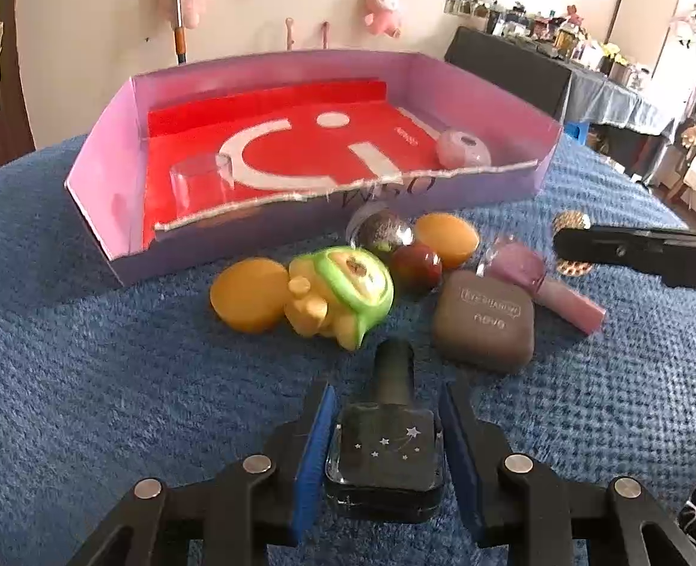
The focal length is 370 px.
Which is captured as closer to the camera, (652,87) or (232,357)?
(232,357)

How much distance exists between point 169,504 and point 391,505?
57 mm

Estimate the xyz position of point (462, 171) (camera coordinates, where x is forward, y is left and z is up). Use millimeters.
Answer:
(206, -66, 67)

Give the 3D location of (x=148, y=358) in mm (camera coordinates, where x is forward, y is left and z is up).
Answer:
(146, 90, -32)

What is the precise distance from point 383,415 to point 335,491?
1.03 inches

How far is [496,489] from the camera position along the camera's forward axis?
2.58 inches

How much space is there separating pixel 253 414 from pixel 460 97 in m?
0.33

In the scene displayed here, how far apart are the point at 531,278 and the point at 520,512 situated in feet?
0.46

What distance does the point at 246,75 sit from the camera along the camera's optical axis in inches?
12.06

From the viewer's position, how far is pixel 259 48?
1.14 metres

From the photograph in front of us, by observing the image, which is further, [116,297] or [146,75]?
[146,75]

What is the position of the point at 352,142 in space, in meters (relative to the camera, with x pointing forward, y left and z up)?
(0.307, -0.002, 0.123)

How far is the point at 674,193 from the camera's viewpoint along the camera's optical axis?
1927mm

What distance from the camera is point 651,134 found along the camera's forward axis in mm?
1372

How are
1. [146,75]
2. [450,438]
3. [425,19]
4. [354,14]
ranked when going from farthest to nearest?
1. [425,19]
2. [354,14]
3. [146,75]
4. [450,438]

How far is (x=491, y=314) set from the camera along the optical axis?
15.5 centimetres

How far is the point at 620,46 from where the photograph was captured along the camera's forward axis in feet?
4.91

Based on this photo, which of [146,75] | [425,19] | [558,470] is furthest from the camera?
[425,19]

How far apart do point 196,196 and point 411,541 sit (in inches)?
7.63

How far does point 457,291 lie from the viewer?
0.540 feet

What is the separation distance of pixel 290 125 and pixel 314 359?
252mm

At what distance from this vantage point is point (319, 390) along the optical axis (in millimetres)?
106
